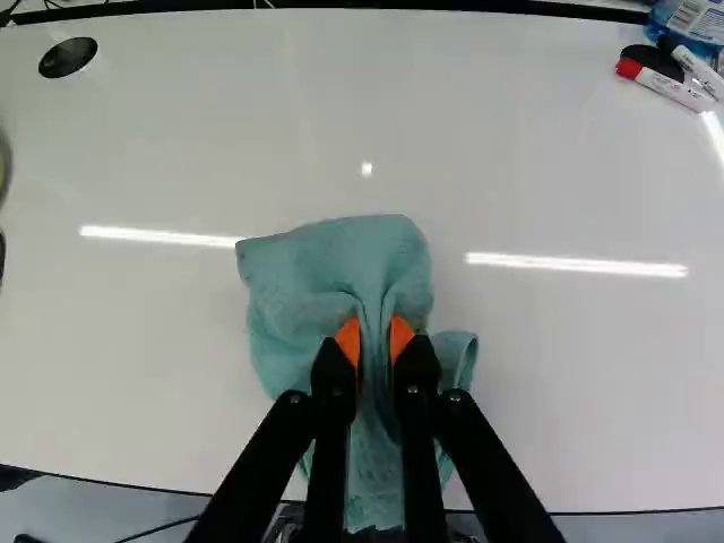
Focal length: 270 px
Question: If you measured straight from pixel column 441, row 438 to the green towel @ column 329, row 266 with a ruler, what would you get (centimetres)? Digits only.
Answer: 10.6

Question: How distant is pixel column 580, row 181 from pixel column 395, row 48 (centimetres)? Digits only.
Answer: 28.9

Question: Determine the distance from pixel column 241, row 307 to pixel column 192, row 236. I need it in centimetres. Digits only.
Answer: 9.4

Question: How far is the green towel @ column 329, row 266 from where the picture was taken (centimetres)? Digits only.
Answer: 16.3

Question: I need to know: is pixel column 79, row 181 over 20 centimeters from the camera?
Answer: yes

Question: What distance separates pixel column 79, row 181 from pixel column 287, row 225 (centimetres)? Digits only.
Answer: 25.1

